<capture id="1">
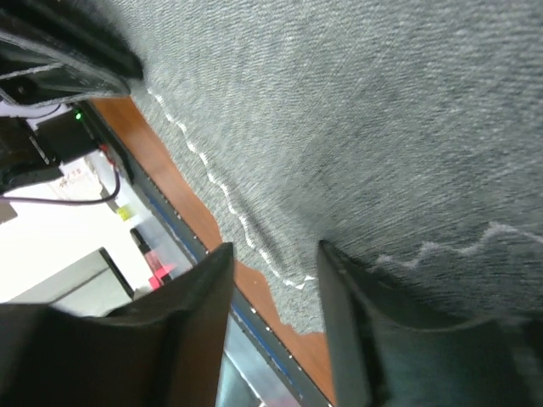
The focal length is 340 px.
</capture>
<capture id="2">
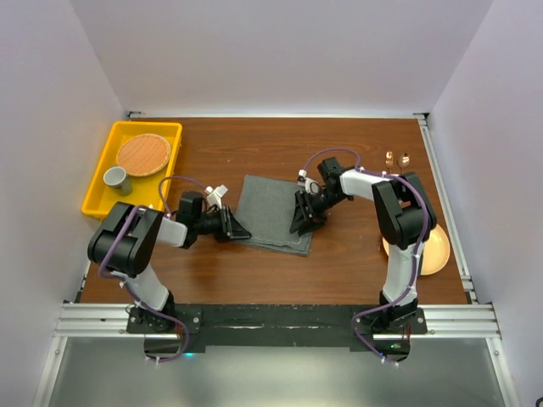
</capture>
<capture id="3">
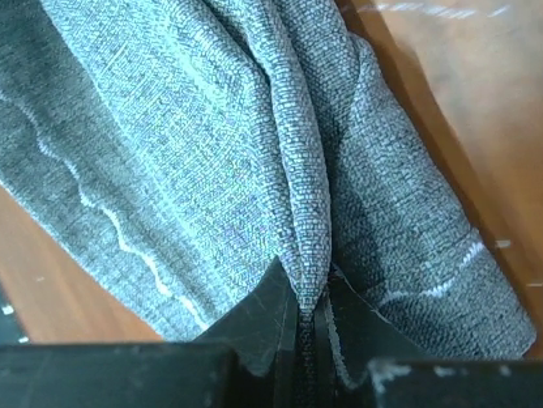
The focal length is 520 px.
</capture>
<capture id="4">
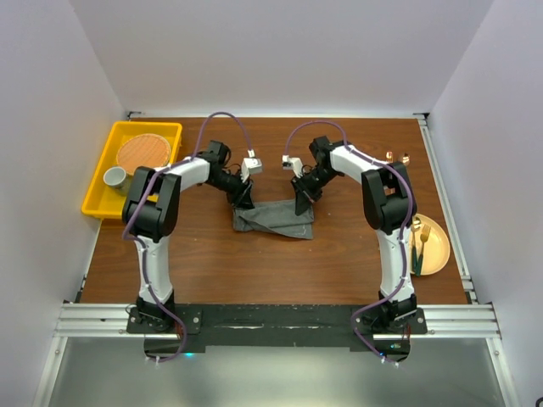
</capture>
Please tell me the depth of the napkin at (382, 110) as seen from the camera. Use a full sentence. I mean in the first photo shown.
The distance from the camera to the napkin at (382, 110) comes out to 8.1 cm.
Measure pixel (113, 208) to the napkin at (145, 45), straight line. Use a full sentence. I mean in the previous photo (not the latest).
The napkin at (145, 45) lies at a distance from pixel (113, 208) of about 6.3 cm.
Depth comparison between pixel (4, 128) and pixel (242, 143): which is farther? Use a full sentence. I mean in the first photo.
Looking at pixel (4, 128) and pixel (242, 143), the one further back is pixel (4, 128).
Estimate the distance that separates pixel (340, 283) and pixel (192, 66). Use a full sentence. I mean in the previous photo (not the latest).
Between pixel (340, 283) and pixel (192, 66), the distance is 6.4 cm.
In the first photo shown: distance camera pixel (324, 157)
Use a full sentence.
Pixel (324, 157) has a depth from the camera of 10.7 cm.
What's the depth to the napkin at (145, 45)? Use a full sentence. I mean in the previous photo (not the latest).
The range from the camera to the napkin at (145, 45) is 14.6 cm.
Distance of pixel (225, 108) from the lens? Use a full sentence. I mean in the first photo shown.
Along the camera's viewing axis, pixel (225, 108) is 14.3 cm out.
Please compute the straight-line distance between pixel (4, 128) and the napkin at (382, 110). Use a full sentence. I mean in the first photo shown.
A straight line from pixel (4, 128) to the napkin at (382, 110) would be 48.2 cm long.
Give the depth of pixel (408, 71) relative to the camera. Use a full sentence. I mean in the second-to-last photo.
From where the picture was taken, pixel (408, 71) is about 11.6 cm away.
